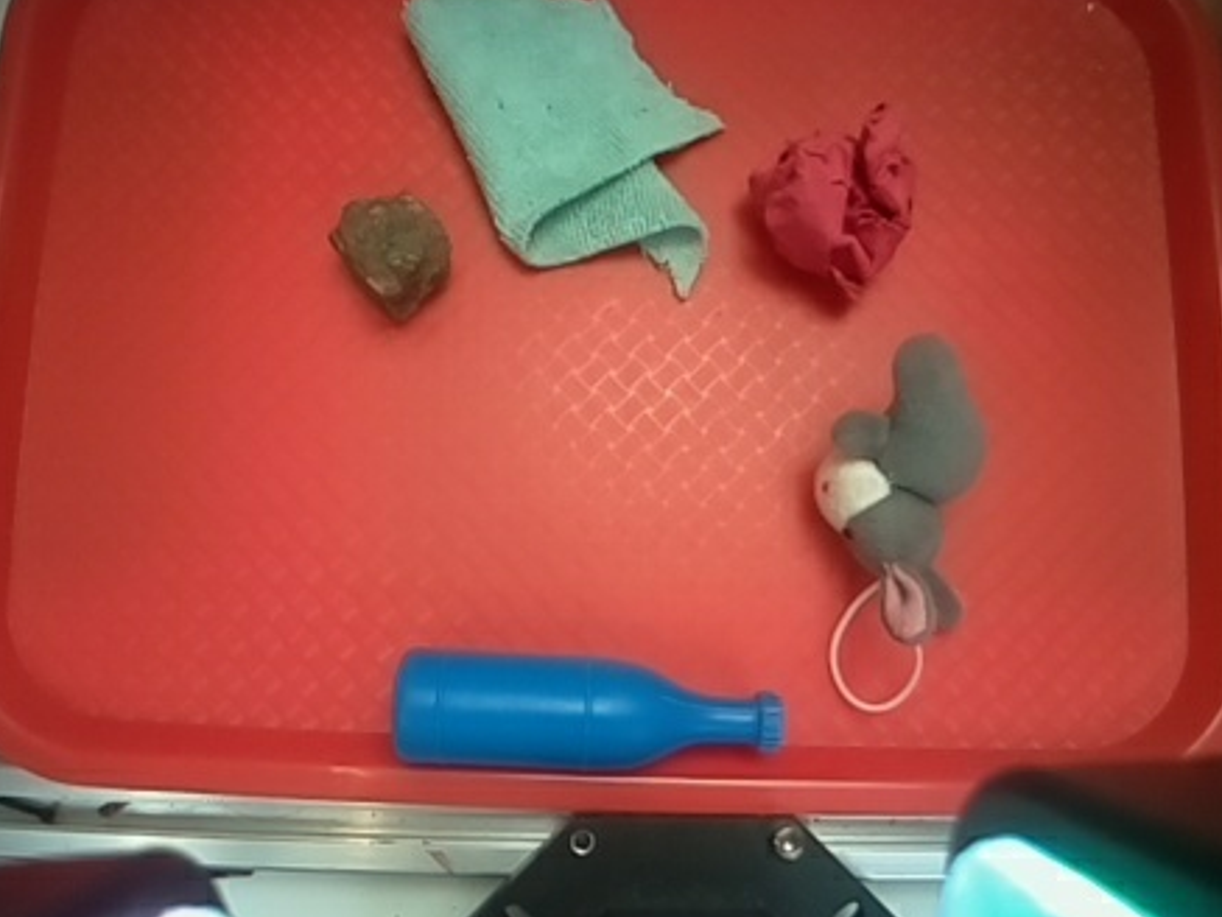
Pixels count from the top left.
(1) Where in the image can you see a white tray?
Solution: not in frame
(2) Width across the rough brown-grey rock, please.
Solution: 1.3 inches
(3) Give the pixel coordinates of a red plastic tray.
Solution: (320, 580)
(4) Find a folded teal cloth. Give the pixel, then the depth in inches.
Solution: (557, 124), 10.7 inches
